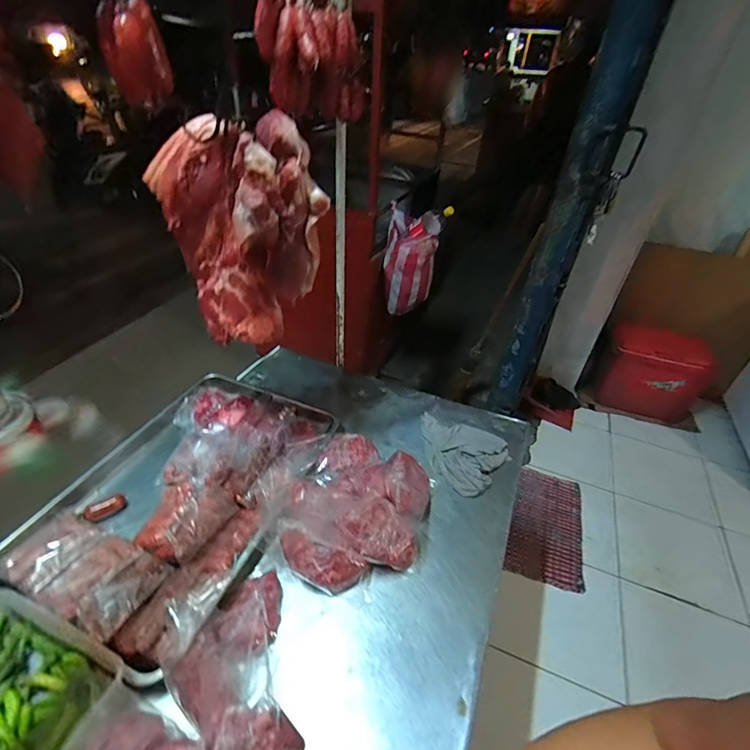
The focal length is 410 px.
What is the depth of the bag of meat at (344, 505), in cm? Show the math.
Opposite edges: (340, 434), (340, 593)
Physical span ≈ 30.2 cm
Apparent span = 593 - 434 = 159 px
Distance from the camera = focal length * physical span / apparent span = 410 * 30.2 / 159 = 77.9 cm
